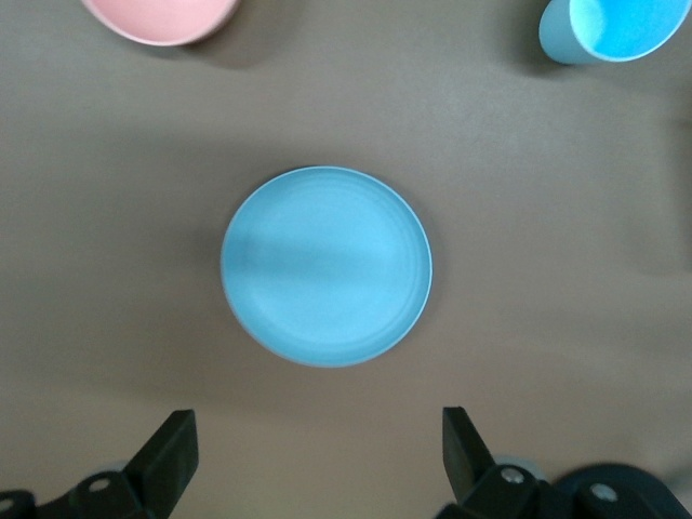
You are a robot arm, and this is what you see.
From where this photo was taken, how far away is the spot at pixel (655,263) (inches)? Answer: The spot at pixel (655,263) sits about 15.8in away.
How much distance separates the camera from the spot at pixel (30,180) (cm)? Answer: It's about 41.2cm away.
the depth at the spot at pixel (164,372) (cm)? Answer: It's about 47.0cm away.
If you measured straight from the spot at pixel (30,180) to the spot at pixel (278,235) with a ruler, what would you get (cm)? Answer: It's about 25.3cm.
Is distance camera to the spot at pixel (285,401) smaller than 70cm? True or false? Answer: True
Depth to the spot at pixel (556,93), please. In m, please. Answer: Roughly 0.364m from the viewpoint.
